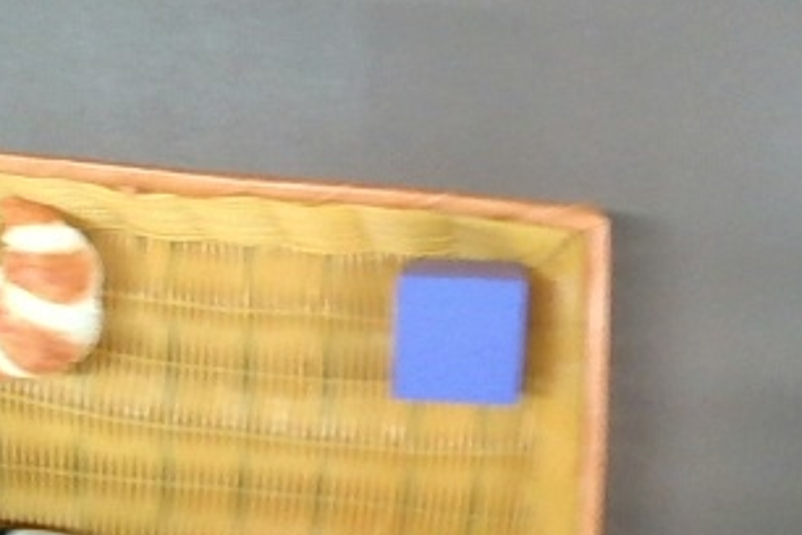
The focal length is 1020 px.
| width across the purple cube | 6 centimetres |
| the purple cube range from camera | 48 centimetres |
